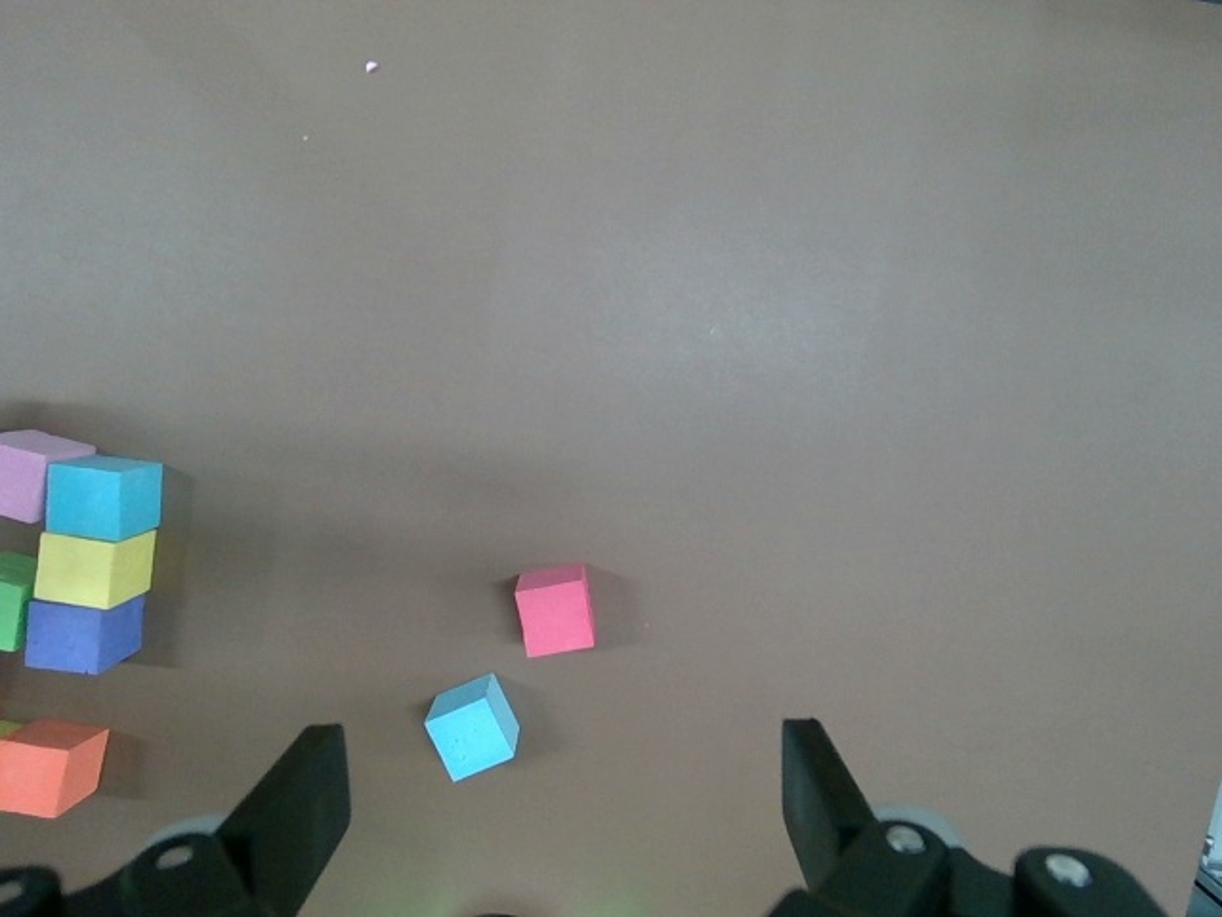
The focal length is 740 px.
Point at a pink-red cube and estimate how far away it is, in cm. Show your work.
Position in the image: (554, 597)
Opposite edges: (548, 568), (561, 653)
Span in pixels = √((561 - 548)² + (653 - 568)²) = 86 px
Actual span ≈ 7.5 cm
Distance from the camera = focal length × actual span / span in pixels = 740 × 7.5 / 86 = 64.5 cm
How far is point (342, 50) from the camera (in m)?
0.623
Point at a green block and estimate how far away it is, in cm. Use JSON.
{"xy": [20, 568], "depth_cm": 63.7}
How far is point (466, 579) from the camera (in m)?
0.683
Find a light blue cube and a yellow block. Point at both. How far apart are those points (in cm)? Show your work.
Light blue cube: pixel (472, 725), depth ≈ 63.6 cm
Yellow block: pixel (83, 572), depth ≈ 60.7 cm
Gap in the image plane ≈ 34.6 cm
Depth gap = 63.6 - 60.7 = 2.9 cm
Total distance = √(gap in the image plane² + depth gap²) = √(34.6² + 2.9²) = 34.7 cm
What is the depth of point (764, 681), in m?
0.699
